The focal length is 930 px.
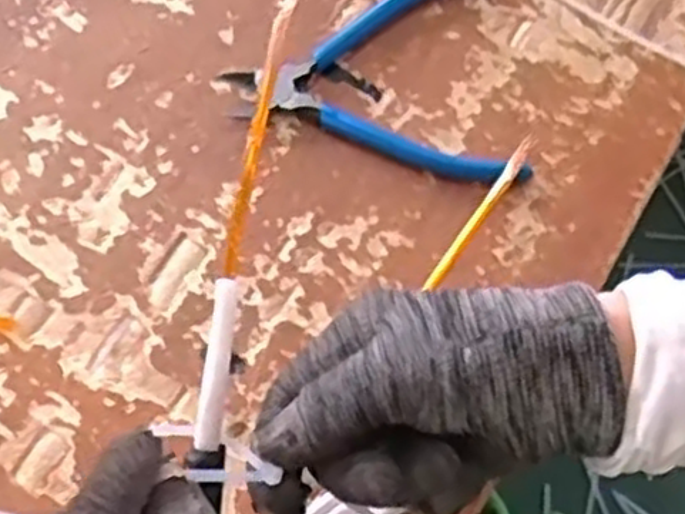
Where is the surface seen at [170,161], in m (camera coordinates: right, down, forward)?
(-0.083, -0.046, 0.448)

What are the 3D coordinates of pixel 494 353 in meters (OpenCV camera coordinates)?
(0.048, 0.031, 0.294)

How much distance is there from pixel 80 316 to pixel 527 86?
0.244 meters

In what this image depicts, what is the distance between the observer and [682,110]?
0.462 meters

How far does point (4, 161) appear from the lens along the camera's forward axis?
0.446 m

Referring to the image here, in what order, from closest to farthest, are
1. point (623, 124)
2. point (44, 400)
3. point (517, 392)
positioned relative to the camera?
point (517, 392) < point (44, 400) < point (623, 124)

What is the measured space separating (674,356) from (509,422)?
0.186 feet

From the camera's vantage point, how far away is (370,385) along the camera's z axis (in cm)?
29.5

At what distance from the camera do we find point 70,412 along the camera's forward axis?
404 millimetres

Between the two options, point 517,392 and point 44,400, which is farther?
point 44,400

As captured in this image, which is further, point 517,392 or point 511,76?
point 511,76

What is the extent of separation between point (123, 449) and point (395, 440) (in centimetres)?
9.4

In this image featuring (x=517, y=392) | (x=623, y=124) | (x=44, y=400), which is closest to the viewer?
(x=517, y=392)

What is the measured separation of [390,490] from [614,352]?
0.084m

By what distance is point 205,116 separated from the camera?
0.457 metres

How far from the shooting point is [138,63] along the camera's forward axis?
0.467 metres

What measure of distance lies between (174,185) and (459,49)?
0.161 meters

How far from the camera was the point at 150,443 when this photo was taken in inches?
11.32

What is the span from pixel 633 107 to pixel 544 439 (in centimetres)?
22.0

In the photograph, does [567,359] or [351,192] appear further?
[351,192]

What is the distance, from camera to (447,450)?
1.004 feet

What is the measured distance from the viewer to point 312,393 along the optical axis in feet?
1.000

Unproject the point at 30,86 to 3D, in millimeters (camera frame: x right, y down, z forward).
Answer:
(-154, -84, 459)
